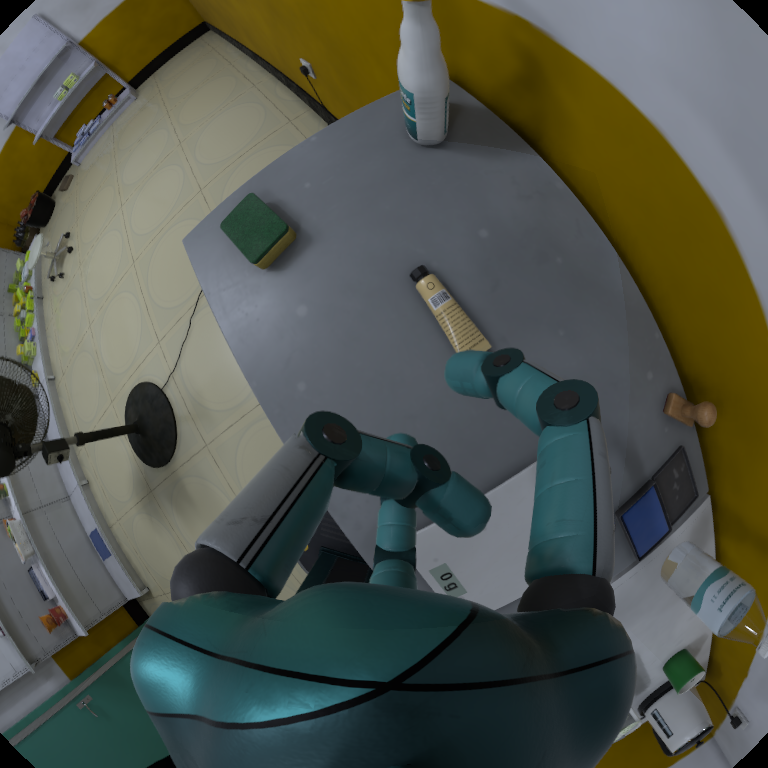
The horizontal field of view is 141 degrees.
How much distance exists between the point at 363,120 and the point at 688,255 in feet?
1.486

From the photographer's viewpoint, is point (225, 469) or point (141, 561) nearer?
point (225, 469)

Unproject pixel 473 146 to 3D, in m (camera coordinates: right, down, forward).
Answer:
(0.120, -0.317, 0.322)

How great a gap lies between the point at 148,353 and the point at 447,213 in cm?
165.8

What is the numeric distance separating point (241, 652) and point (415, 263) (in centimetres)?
36.3

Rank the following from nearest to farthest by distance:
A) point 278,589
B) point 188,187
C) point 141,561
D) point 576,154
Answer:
1. point 278,589
2. point 576,154
3. point 188,187
4. point 141,561

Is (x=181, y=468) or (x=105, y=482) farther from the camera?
(x=105, y=482)

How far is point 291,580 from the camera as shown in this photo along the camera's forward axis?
4.130 feet

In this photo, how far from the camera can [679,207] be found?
174 mm

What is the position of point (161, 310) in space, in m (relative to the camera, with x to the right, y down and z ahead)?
(-1.153, -0.381, 1.304)

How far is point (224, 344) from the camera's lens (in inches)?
49.22

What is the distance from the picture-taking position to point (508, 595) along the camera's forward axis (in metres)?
0.321

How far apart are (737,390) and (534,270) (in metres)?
0.306

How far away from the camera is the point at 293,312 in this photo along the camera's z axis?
1.190 feet

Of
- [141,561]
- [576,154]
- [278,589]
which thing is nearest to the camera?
[278,589]

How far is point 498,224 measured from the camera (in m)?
0.324

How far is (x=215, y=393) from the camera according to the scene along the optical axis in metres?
1.266

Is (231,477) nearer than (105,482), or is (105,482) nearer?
(231,477)

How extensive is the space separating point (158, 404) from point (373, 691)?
1709 millimetres

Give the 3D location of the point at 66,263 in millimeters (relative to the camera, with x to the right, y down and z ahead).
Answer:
(-2641, -1002, 1487)

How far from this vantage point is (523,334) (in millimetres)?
327

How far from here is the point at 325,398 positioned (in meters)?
0.361

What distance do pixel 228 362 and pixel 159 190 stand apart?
1294 mm
